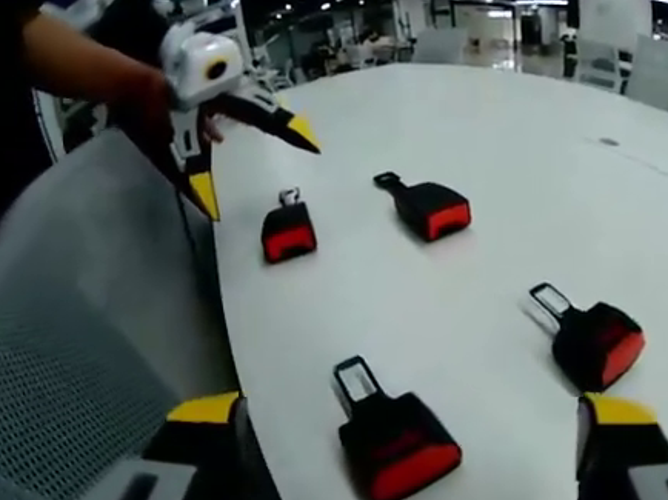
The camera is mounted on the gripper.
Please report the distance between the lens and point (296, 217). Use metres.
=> Around 0.313 metres.
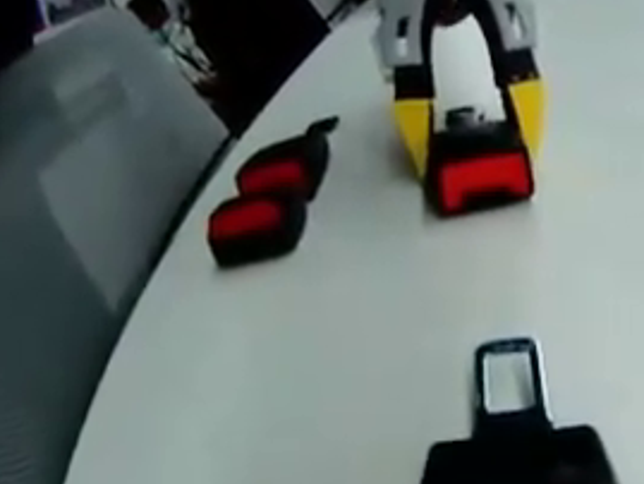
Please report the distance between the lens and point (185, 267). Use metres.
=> Around 0.312 metres.
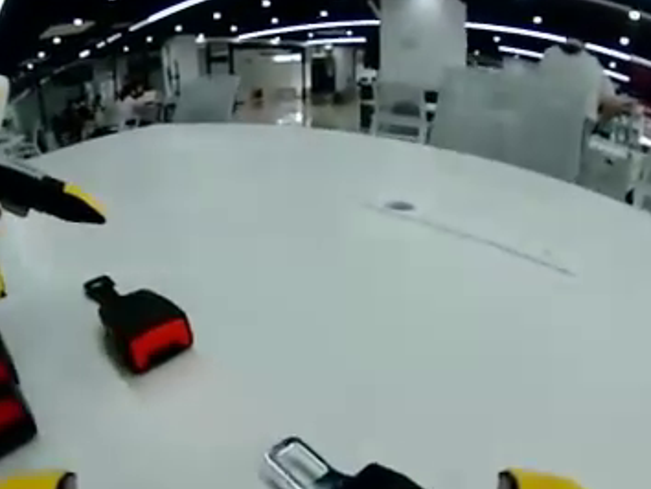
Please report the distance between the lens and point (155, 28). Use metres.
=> Around 5.565 metres.
